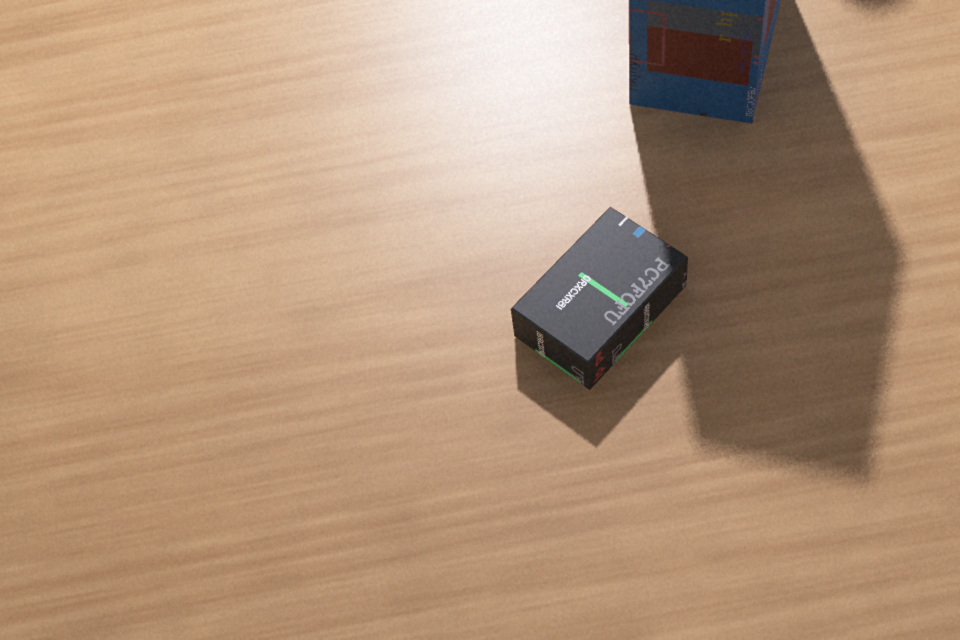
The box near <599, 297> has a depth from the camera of 68.7 centimeters.
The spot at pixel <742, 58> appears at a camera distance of 72.2 centimeters.
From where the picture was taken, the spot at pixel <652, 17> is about 71.4 centimeters away.
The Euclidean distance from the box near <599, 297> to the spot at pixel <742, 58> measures 13.9 centimeters.
